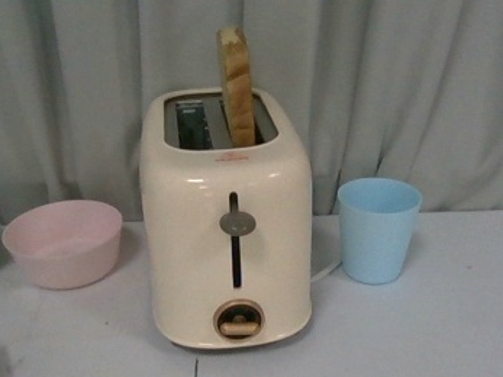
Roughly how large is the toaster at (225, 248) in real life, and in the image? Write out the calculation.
Real span ≈ 19.5 cm
Opposite edges: (225, 116), (225, 348)
Apparent span = 348 - 116 = 232 px
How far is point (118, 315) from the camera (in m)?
0.520
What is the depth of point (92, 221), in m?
0.613
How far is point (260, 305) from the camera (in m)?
0.439
